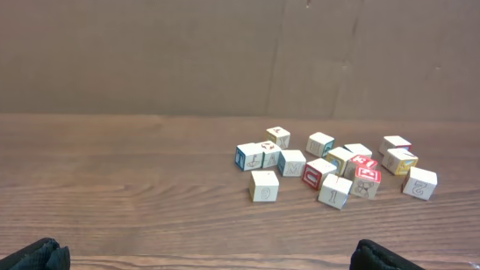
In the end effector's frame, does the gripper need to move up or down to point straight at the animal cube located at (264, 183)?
Down.
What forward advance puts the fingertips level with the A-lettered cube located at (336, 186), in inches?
About 9.2 in.
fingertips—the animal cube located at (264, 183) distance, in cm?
About 27.7 cm.
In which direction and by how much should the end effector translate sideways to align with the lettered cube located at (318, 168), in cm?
Right 16.2 cm.
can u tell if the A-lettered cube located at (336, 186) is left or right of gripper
Right.
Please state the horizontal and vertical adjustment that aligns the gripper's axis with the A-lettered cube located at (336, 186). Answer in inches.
Right 6.8 in and down 4.8 in.
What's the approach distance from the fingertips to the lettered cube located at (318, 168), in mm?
About 271 mm.
